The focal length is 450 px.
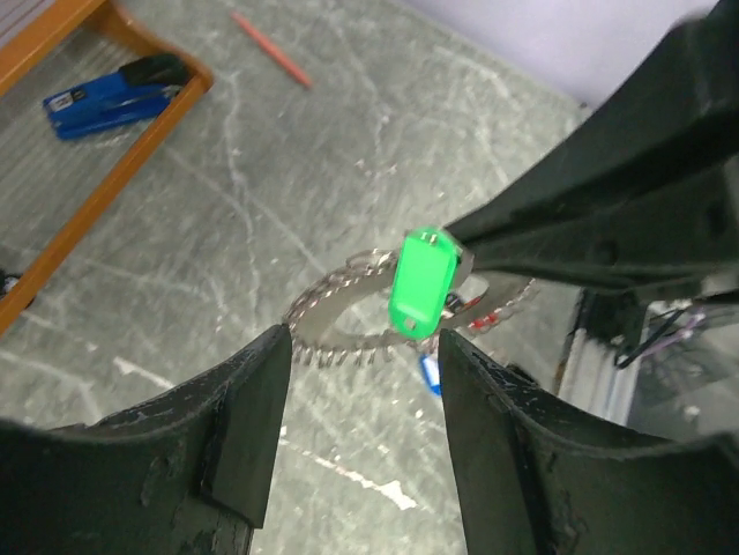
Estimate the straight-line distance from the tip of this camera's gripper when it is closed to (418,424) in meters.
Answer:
0.356

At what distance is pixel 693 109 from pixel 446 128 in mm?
538

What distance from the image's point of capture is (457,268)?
17.1 centimetres

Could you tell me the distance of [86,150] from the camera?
488 millimetres

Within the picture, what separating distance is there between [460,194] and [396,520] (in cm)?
38.1

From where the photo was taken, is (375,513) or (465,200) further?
(465,200)

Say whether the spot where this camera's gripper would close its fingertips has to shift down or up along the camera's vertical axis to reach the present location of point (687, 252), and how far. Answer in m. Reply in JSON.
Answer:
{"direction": "up", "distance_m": 0.025}

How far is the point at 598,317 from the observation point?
554 mm

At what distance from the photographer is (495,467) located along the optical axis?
0.271ft

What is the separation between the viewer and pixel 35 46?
339 mm

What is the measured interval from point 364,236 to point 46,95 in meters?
0.386

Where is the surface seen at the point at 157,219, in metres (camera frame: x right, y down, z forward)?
(-0.227, -0.066, 0.484)

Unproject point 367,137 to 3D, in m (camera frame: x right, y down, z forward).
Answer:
(-0.001, -0.182, 0.574)

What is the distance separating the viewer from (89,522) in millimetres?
49

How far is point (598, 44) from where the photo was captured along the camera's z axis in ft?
2.080

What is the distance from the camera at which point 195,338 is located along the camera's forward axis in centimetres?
45.5

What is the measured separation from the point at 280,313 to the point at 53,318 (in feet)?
0.708

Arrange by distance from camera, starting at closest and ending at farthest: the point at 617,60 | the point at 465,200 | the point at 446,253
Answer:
the point at 446,253 < the point at 465,200 < the point at 617,60

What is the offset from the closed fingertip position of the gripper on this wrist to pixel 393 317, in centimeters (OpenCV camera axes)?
(0.9, -0.4, 3.9)

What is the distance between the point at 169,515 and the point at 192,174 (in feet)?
1.641

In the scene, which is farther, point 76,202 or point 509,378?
point 76,202

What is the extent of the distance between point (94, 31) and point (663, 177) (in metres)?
0.634

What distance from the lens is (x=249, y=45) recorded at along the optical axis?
578mm

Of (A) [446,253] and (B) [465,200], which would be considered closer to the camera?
(A) [446,253]

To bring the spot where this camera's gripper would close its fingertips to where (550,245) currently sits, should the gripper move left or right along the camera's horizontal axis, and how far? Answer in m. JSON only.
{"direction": "right", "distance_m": 0.055}

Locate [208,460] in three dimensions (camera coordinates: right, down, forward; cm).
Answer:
(-2.7, 3.0, 7.5)

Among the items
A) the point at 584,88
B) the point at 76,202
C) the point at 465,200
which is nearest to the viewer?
the point at 76,202
